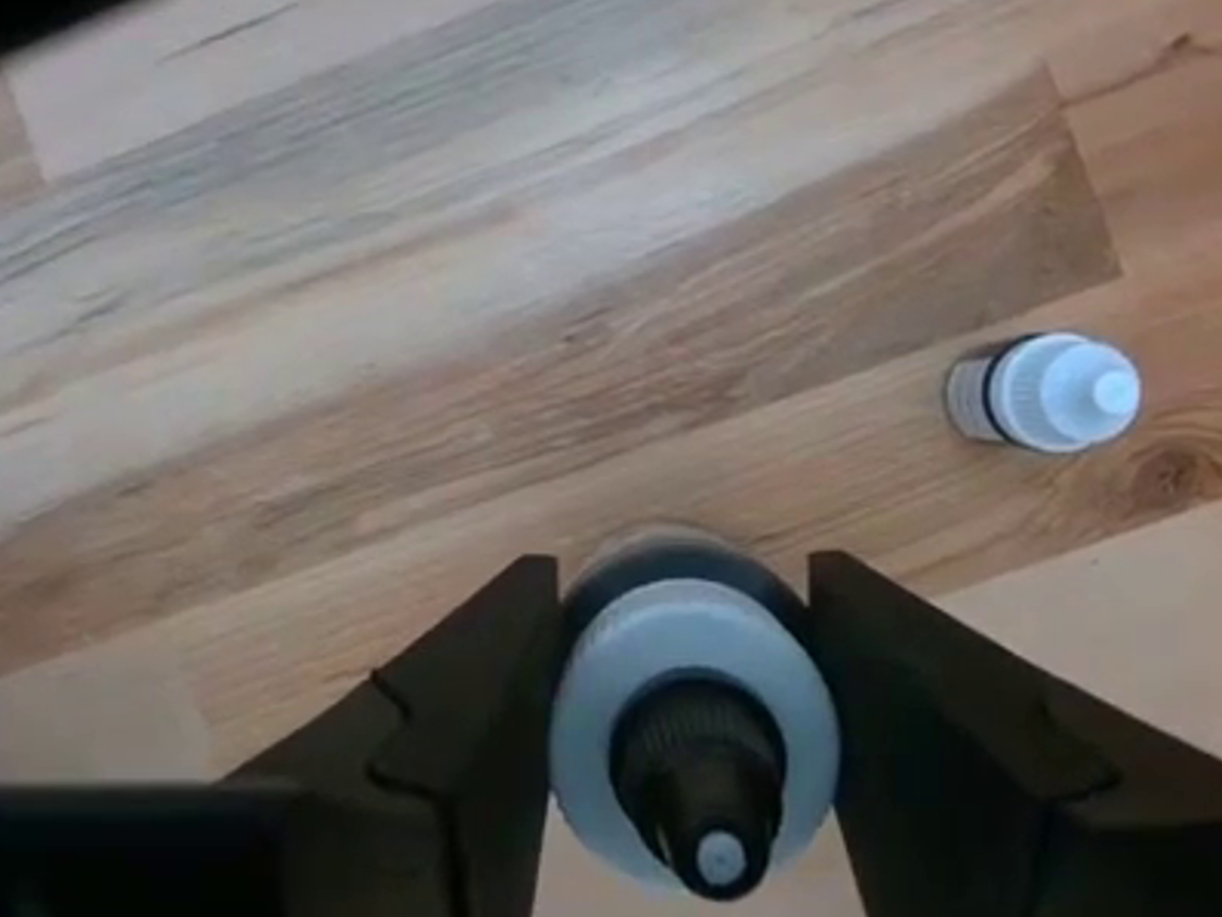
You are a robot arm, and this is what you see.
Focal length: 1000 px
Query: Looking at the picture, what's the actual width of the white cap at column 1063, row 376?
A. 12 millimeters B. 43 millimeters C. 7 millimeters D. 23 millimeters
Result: D
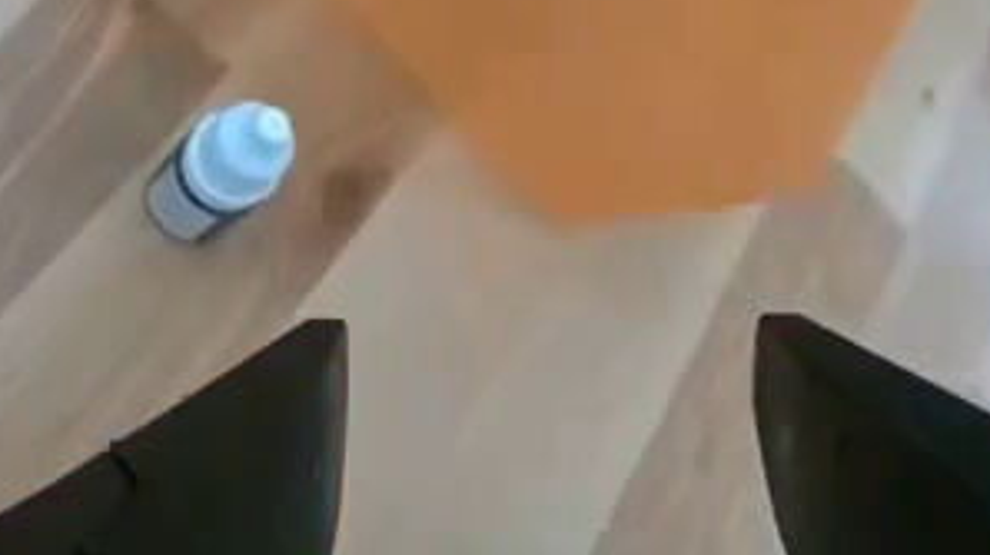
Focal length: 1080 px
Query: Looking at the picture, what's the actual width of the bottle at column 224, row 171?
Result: 18 millimeters.
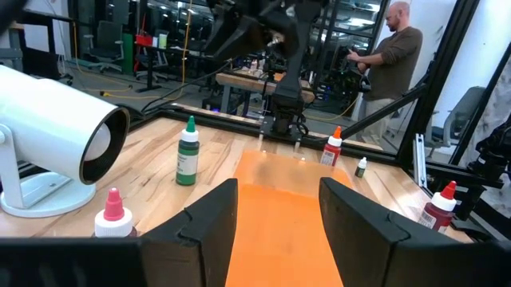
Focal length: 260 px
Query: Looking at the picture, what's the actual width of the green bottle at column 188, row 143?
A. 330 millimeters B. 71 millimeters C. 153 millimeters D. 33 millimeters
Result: D
